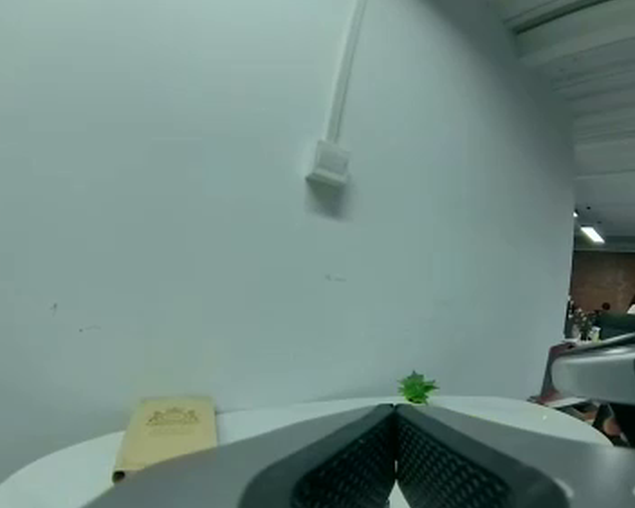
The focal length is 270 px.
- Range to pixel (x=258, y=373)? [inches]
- Its depth is about 23.6 in.
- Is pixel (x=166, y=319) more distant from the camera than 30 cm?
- Yep
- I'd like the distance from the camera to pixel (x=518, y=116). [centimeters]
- Approximately 105.0 cm.
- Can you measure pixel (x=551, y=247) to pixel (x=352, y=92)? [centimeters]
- Estimated: 144.9 cm.
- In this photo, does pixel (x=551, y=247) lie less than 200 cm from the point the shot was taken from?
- Yep
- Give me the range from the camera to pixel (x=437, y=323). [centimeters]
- About 82.2 cm from the camera.
